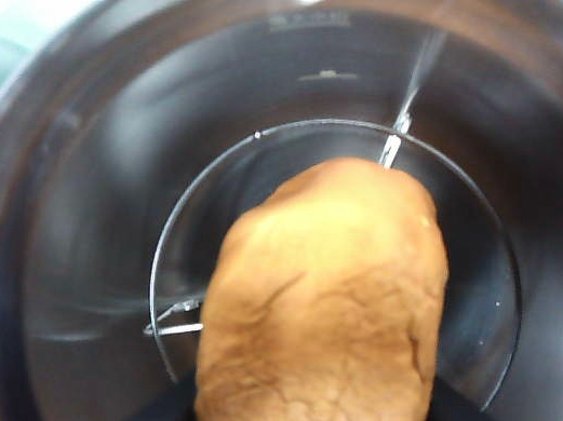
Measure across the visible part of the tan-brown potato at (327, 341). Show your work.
Physical span ≈ 4.6 cm
Edge pixels: (203, 329), (435, 353)
Apparent span = √((435 - 203)² + (353 - 329)²) = 233 px
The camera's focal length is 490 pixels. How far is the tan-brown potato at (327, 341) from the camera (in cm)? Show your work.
Depth = focal length · physical span / apparent span = 490 · 4.6 / 233 = 9.7 cm
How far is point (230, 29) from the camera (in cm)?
12.6
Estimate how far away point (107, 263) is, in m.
0.151
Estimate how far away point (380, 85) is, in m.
0.133
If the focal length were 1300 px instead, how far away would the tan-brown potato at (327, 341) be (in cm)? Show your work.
Depth = focal length · physical span / apparent span = 1300 · 4.6 / 233 = 25.7 cm
